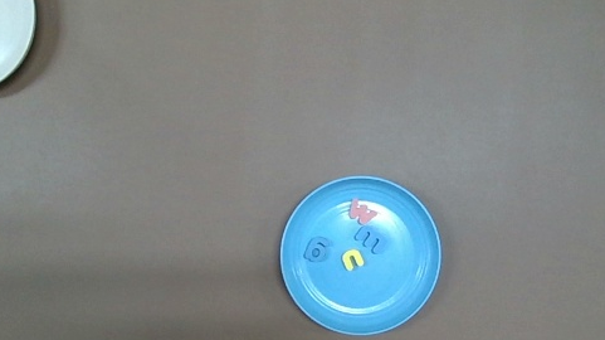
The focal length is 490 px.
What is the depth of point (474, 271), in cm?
62.0
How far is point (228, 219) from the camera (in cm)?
62.2
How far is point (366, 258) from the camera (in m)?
0.62
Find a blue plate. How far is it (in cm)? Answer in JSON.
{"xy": [360, 241], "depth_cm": 61.5}
